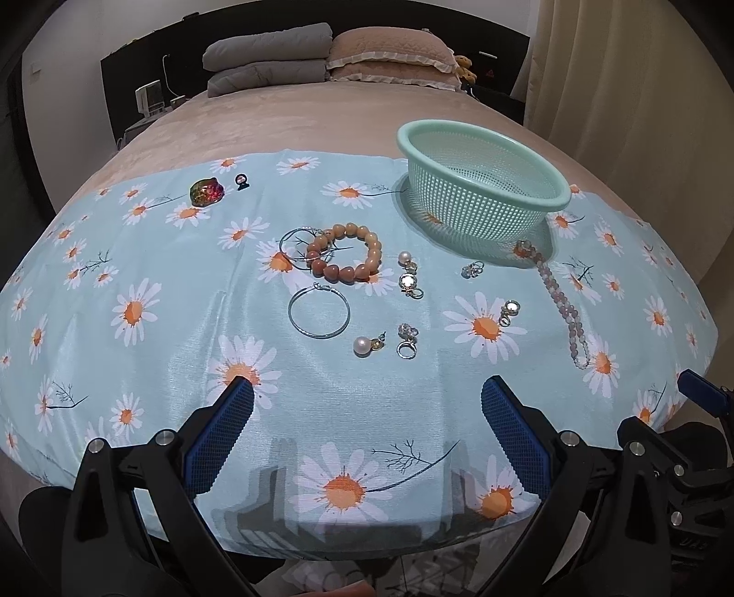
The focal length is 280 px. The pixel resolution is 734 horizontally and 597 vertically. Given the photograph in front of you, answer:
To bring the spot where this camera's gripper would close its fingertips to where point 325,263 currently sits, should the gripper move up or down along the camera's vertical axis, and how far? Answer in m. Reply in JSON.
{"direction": "up", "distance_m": 0.063}

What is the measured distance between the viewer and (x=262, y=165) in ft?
1.151

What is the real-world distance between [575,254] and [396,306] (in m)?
0.263

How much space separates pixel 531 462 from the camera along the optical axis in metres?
0.064

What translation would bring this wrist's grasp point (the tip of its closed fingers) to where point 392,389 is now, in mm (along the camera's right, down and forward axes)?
(18, 24, 46)

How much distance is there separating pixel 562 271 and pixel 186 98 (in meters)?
2.072

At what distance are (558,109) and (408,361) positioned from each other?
1.736m

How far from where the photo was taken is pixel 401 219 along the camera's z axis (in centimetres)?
29.2

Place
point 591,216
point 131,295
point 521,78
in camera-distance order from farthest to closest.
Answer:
1. point 521,78
2. point 591,216
3. point 131,295

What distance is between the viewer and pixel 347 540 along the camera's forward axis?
0.408 feet

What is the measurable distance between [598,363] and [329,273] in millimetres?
260

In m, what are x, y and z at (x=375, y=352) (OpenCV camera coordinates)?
(0.006, 0.037, 0.191)

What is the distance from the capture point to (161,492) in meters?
0.041

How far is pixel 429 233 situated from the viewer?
28.5cm

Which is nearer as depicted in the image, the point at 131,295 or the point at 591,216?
the point at 131,295

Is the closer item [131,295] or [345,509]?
[345,509]

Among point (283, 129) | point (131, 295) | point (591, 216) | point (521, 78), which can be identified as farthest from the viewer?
point (521, 78)

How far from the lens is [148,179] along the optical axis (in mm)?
358

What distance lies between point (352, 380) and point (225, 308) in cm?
11.2

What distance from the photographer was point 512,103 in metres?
1.290

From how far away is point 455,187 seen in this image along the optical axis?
8.77 inches

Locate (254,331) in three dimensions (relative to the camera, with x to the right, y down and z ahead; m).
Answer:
(-0.080, 0.023, 0.192)

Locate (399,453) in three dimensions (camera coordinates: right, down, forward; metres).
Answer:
(0.021, 0.095, 0.155)

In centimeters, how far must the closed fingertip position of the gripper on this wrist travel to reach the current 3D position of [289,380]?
6.9

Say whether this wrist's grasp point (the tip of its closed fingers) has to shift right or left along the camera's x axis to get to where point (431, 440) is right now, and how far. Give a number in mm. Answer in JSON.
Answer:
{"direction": "right", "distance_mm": 42}

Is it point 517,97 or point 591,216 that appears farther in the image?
point 517,97

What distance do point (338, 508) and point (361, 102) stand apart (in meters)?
0.872
